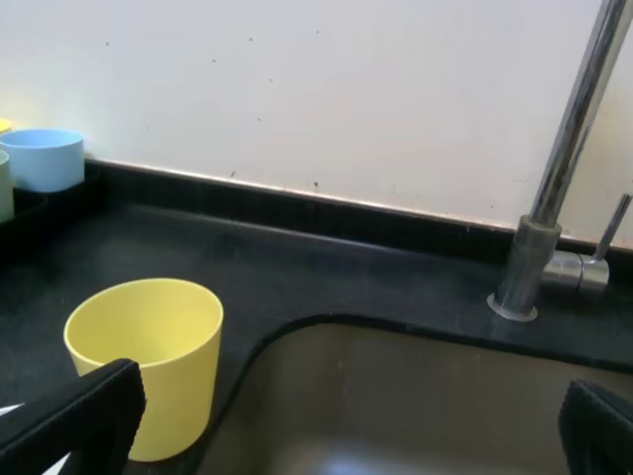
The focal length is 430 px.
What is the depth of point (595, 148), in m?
0.46
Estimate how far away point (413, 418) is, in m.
0.41
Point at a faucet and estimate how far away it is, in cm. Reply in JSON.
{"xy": [540, 264], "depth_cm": 38.7}
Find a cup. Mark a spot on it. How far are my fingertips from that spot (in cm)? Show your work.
Where the fingertips would meet: pixel (352, 395), depth ≈ 9.7 cm
Cup: pixel (149, 321), depth ≈ 26.1 cm
Ahead = object depth - fingertip depth = 26.1 - 9.7 = 16.4 cm
Right of the fingertips ≈ -12.3 cm
Down from the fingertips ≈ 1.4 cm
Straight-line distance = √(ahead² + right² + down²) = √(16.4² + (-12.3)² + 1.4²) = 20.5 cm
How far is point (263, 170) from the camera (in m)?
0.51
